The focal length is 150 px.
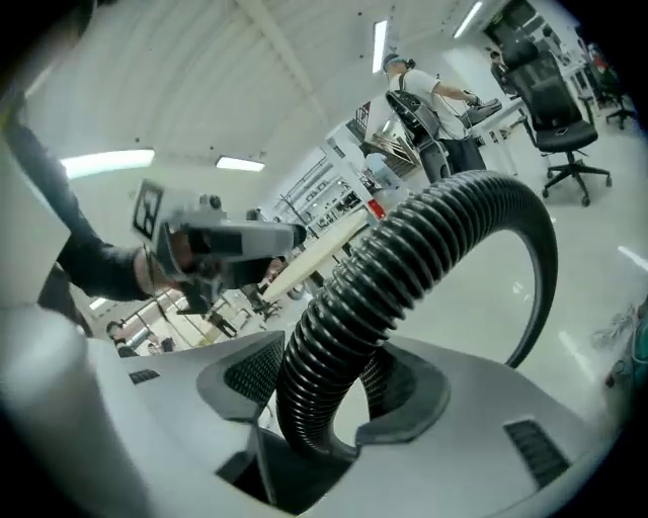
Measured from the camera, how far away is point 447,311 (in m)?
0.786

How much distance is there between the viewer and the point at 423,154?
1024 millimetres

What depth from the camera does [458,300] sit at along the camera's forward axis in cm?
76.9

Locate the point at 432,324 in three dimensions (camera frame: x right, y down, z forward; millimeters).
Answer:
(702, 427, 800)

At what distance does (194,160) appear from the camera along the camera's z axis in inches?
68.01

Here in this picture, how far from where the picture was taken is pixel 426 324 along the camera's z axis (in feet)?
2.739

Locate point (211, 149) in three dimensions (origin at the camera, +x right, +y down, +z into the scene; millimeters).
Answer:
(-1732, -1691, 1805)

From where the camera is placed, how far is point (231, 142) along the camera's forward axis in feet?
6.563

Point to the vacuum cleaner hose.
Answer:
(405, 257)

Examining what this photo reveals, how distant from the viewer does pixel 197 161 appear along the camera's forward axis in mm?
1792

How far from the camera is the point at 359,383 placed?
816 mm
